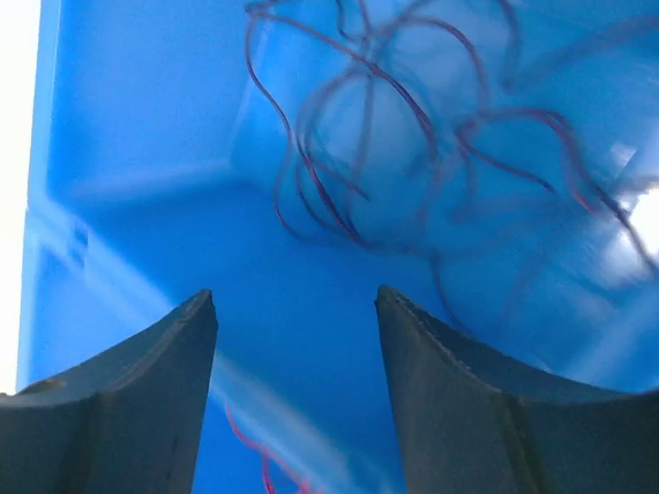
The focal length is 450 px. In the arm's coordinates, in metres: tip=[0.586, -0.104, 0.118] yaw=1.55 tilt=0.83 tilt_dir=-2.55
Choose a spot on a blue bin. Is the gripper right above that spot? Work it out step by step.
Blue bin: pixel (127, 98)
Spot straight below the gripper: (394, 243)
Error right in the picture ≈ -0.089 m
Error up in the picture ≈ 0.068 m
Picture right, in the arm's axes = (cos(yaw), sin(yaw)) = (cos(1.55), sin(1.55)) = (0.021, 1.000)
Picture up, in the arm's axes = (-sin(yaw), cos(yaw)) = (-1.000, 0.021)
Move = error right × picture right + error up × picture up = -0.089 × (0.021, 1.000) + 0.068 × (-1.000, 0.021) = (-0.070, -0.088) m
Goal = tip + move = (0.586, -0.104) + (-0.070, -0.088) = (0.516, -0.192) m
Distance to move = √((-0.070)² + (-0.088)²) = 0.112 m
Lined up (within 0.02 m)? 0.112 ≥ 0.02, so no
